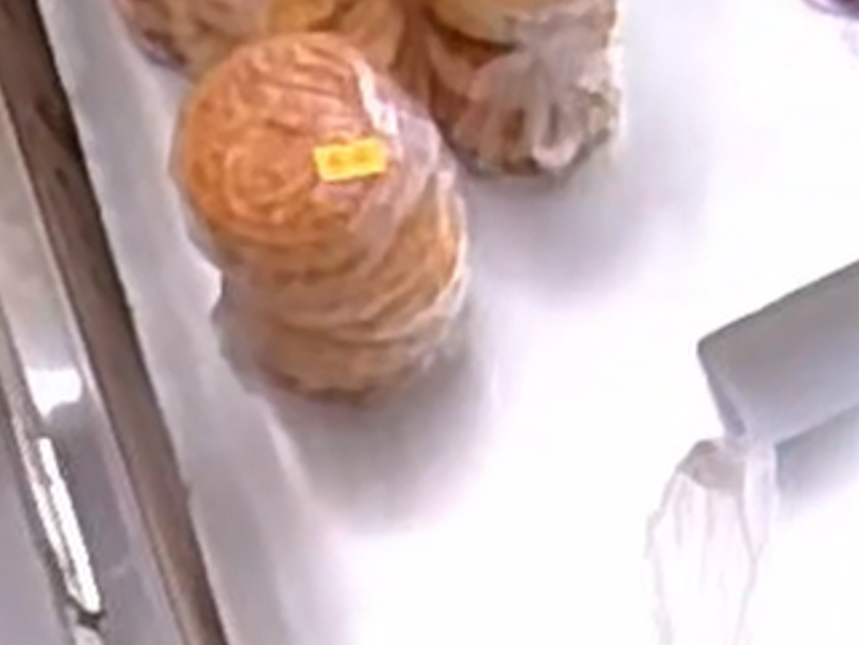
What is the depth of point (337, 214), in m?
0.709
